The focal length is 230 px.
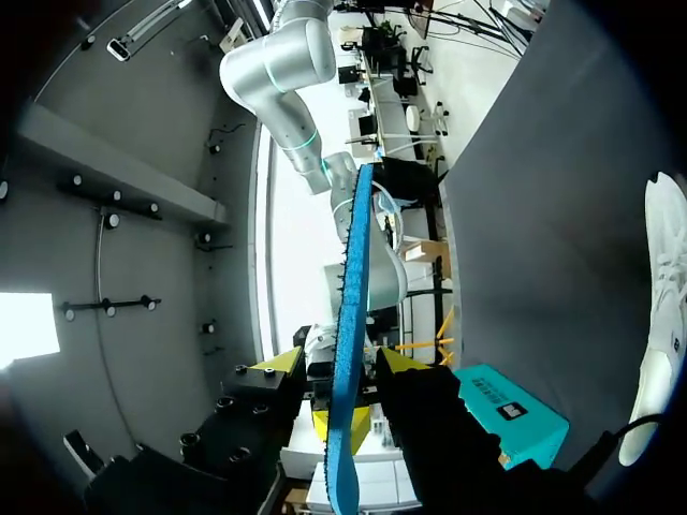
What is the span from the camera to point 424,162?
119.54 inches

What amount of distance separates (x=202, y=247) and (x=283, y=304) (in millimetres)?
1504

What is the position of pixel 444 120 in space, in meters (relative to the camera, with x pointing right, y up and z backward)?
(1.215, 1.675, -2.079)

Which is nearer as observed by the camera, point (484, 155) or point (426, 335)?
point (484, 155)

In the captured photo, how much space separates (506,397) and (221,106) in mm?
4835

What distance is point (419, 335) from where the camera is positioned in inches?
119.90

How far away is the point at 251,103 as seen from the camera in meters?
0.292

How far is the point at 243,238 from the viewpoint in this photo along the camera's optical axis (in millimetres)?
3112

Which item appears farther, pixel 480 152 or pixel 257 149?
pixel 257 149

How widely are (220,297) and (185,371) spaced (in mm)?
1262

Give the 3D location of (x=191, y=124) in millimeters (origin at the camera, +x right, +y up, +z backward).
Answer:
(-2211, 2039, -2331)

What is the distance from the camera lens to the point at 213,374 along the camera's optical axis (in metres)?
2.708

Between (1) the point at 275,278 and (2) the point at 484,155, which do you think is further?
(1) the point at 275,278

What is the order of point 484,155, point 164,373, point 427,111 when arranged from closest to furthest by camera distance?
point 484,155 → point 164,373 → point 427,111

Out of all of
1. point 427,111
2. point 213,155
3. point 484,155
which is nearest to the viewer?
point 484,155

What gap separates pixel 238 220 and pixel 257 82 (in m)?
3.229

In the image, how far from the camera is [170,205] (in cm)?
185.0

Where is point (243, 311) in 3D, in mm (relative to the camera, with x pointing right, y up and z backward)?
(-1437, -711, -3044)

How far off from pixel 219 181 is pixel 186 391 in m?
3.165

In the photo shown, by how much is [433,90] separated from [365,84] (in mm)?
1362

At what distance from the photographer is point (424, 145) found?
116.99 inches

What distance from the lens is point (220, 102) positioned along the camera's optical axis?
2906mm

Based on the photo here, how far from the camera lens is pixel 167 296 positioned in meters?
2.107
